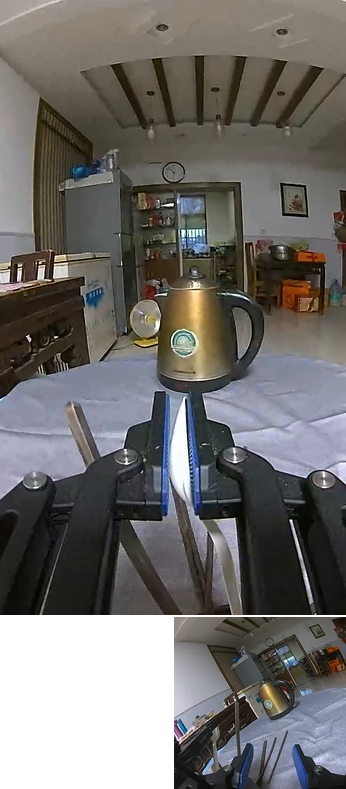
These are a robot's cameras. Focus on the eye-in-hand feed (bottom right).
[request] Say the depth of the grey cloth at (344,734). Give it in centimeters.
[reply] 23.5
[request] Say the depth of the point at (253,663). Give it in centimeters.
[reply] 302.8
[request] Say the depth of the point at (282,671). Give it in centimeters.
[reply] 471.6
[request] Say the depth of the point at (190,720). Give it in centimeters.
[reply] 155.4
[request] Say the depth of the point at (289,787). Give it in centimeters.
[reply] 19.1
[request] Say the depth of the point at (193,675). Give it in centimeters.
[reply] 195.0
